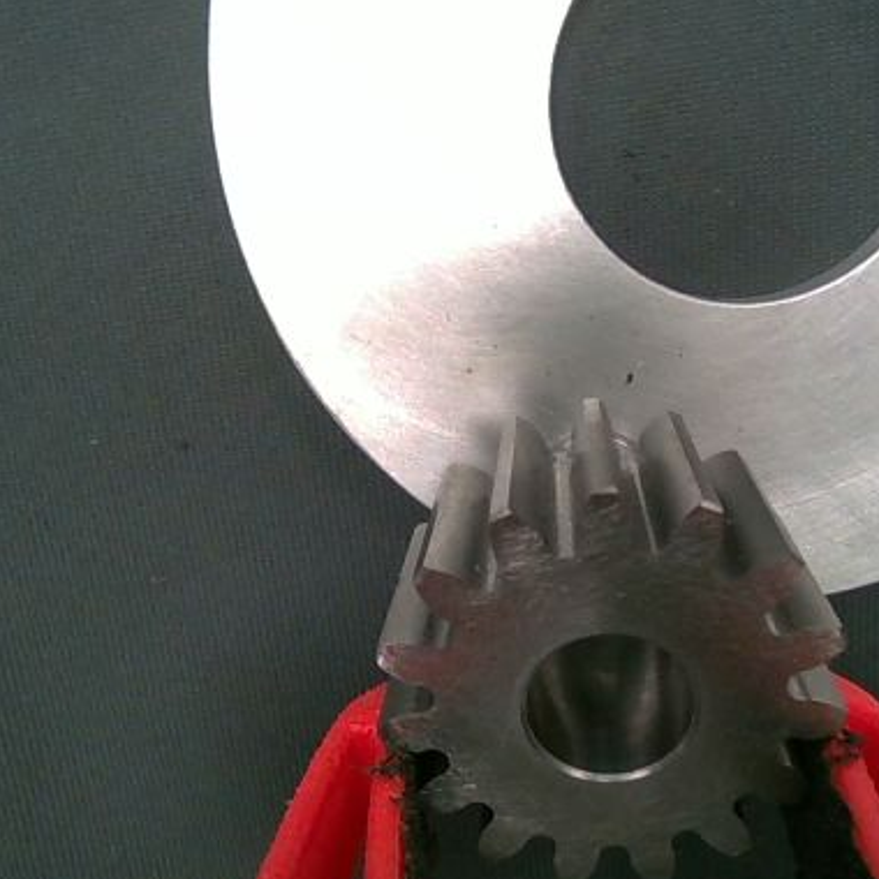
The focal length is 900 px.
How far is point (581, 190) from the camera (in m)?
0.119
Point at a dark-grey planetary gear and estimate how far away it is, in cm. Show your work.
Pixel: (591, 711)
Opposite edges: (438, 751), (788, 538)
Span in pixels = sqrt((788 - 438)**2 + (751 - 538)**2) = 410 px
Actual span ~ 3.6 cm
Distance from the camera = focal length * actual span / span in pixels = 900 * 3.6 / 410 = 7.9 cm
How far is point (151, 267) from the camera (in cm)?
12.4
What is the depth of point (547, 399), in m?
0.122
